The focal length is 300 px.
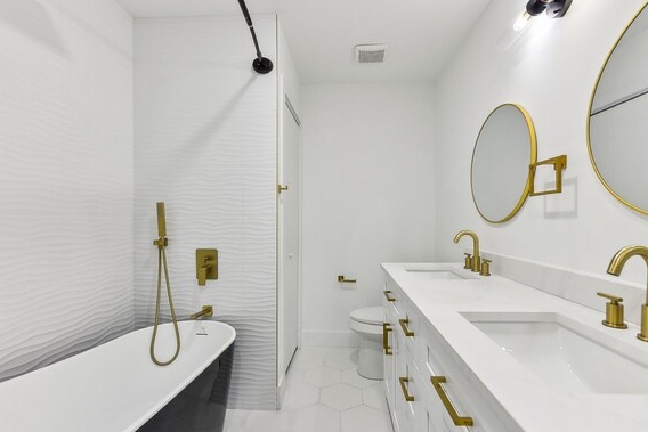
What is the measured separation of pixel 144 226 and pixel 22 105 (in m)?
0.81

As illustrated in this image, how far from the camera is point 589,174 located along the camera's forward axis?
3.39ft

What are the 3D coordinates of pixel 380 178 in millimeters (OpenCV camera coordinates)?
(503, -329, 2665)

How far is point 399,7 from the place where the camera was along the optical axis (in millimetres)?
1762

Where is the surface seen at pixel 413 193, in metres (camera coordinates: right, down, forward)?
(0.79, -0.20, 2.64)

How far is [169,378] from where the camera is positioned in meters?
1.63

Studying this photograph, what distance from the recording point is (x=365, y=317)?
217cm

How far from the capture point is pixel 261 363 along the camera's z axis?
1.82 meters

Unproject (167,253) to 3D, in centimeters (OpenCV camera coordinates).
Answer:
(-95, 23, 187)

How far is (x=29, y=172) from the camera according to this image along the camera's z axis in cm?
130

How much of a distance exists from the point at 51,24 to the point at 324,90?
1791 millimetres

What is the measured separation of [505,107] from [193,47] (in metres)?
1.82

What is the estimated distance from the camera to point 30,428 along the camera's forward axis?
45.2 inches

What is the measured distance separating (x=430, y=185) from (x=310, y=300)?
4.80ft

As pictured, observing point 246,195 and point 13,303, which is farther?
point 246,195

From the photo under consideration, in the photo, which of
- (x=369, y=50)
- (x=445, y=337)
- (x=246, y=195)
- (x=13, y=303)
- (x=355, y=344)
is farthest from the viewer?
(x=355, y=344)

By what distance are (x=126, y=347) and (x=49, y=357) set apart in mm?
294

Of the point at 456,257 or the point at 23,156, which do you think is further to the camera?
the point at 456,257

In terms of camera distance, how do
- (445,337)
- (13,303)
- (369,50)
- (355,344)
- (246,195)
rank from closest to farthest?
(445,337), (13,303), (246,195), (369,50), (355,344)

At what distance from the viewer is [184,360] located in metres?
1.70

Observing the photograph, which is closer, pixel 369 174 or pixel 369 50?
pixel 369 50

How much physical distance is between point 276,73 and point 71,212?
1300mm

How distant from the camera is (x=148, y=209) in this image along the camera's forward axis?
1898 millimetres
